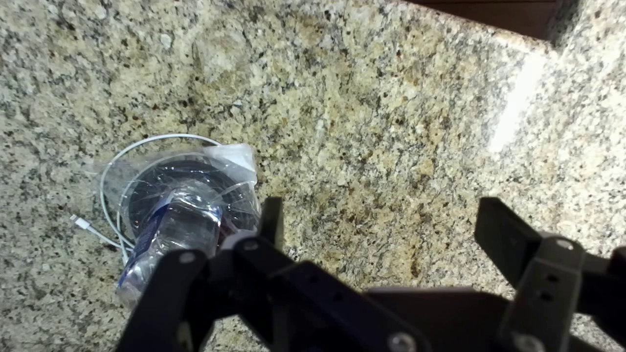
depth at point [218, 145] (inches): 14.4
Distance (point [318, 154], point [148, 322]) (inches): 12.6
camera proximity point [427, 118] vs point [148, 322]: point [148, 322]
